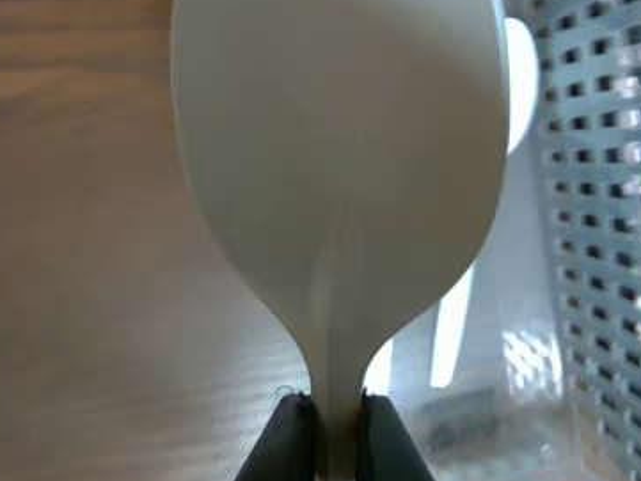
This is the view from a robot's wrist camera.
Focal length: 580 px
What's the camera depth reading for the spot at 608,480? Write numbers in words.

twenty-six centimetres

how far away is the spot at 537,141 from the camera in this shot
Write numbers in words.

twenty-six centimetres

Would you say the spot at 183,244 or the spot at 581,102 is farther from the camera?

the spot at 183,244

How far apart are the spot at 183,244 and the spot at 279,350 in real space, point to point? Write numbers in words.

seven centimetres

